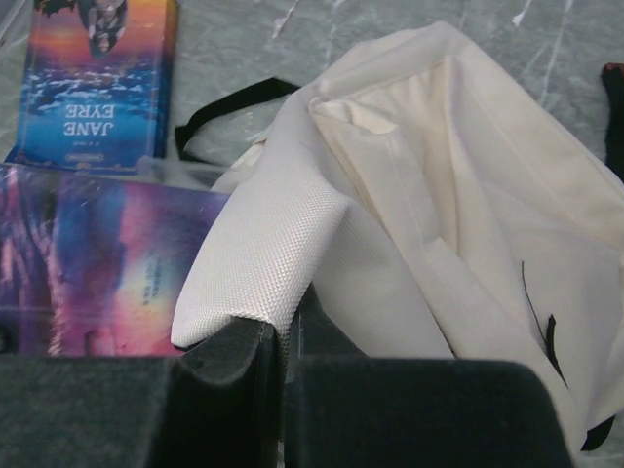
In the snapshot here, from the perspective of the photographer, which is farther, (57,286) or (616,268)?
(616,268)

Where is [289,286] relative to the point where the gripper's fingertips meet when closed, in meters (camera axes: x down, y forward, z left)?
(-0.004, -0.038, -0.001)

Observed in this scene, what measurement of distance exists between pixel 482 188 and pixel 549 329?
11.4cm

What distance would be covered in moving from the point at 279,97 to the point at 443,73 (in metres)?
0.172

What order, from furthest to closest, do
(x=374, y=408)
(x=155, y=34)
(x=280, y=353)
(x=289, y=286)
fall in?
(x=155, y=34) → (x=289, y=286) → (x=280, y=353) → (x=374, y=408)

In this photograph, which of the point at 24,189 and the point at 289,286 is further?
the point at 24,189

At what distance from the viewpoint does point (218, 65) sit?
0.458m

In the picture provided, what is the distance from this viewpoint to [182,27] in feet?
1.536

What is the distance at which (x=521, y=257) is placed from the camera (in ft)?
1.065

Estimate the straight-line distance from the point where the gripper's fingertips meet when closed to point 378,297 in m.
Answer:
0.039

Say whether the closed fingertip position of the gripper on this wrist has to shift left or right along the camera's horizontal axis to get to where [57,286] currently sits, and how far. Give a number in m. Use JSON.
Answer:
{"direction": "left", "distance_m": 0.113}

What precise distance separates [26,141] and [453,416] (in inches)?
20.11

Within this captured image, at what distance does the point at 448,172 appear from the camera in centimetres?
34.1

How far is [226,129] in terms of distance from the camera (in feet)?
1.466

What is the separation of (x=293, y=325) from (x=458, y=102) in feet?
1.045

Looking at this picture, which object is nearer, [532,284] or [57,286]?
[57,286]

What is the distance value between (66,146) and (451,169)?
375mm

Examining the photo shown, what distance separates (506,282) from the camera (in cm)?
30.7

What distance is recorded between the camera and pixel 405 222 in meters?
0.290

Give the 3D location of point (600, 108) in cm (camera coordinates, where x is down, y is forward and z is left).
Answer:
(-12.6, 42.3, -28.9)

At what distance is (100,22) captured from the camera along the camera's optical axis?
0.446 m

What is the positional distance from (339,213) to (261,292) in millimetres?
38

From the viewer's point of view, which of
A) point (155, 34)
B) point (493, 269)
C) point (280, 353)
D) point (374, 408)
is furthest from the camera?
point (155, 34)

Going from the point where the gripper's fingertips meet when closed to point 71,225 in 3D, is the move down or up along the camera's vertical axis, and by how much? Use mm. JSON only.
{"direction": "up", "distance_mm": 22}

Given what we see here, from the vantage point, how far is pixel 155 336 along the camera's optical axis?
8.24 inches

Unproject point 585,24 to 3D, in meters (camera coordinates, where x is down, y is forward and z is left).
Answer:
(-0.217, 0.437, -0.284)

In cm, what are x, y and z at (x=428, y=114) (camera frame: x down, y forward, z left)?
(-10.0, 35.4, -9.7)
